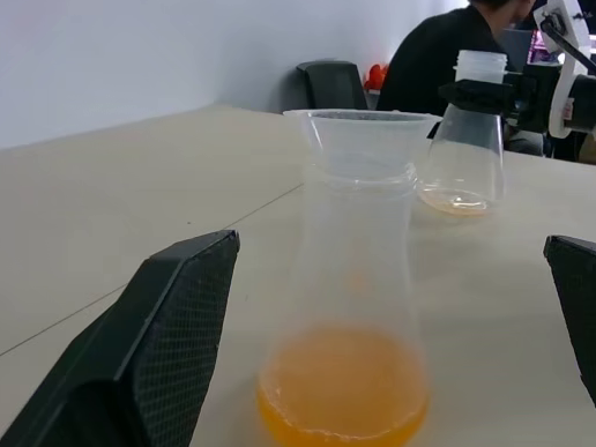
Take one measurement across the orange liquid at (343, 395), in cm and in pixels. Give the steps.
Real size ≈ 8.2 cm
Endpoints: (258, 395), (426, 395)
Apparent size = 426 − 258 = 168 px
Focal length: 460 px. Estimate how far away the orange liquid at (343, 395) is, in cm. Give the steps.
Distance from the camera = focal length × real size / apparent size = 460 × 8.2 / 168 = 22.5 cm
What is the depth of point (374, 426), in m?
0.21
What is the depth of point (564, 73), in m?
0.34
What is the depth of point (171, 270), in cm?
7.1
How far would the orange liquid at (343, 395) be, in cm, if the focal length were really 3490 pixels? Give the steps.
Distance from the camera = focal length × real size / apparent size = 3490 × 8.2 / 168 = 170.3 cm
